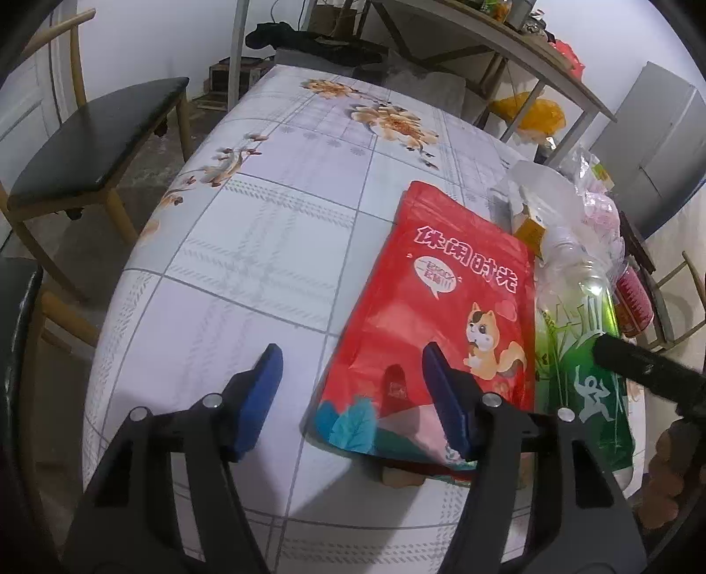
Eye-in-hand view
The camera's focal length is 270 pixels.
1. Which is the closer of the two, point 502,446 or the red snack pouch at 441,309? If it isn't there, say 'None'.
point 502,446
2. Is a floral tablecloth visible?
yes
